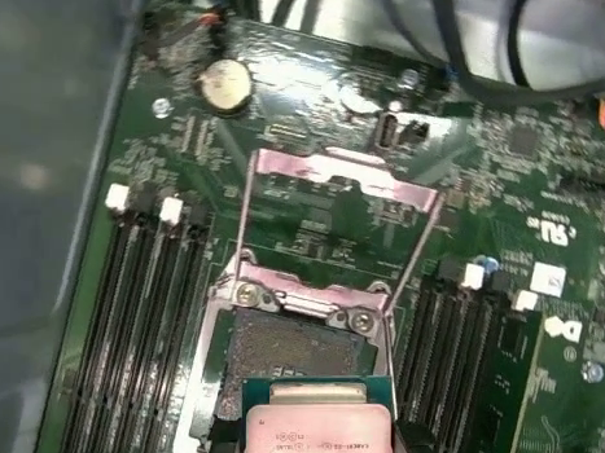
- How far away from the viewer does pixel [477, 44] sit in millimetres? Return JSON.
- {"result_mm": 230}
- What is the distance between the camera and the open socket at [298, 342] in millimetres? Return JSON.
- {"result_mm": 201}
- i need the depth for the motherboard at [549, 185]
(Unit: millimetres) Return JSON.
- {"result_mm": 214}
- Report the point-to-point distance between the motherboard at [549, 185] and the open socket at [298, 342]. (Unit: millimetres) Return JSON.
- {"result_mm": 122}
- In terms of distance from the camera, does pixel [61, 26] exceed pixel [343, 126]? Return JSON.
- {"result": false}
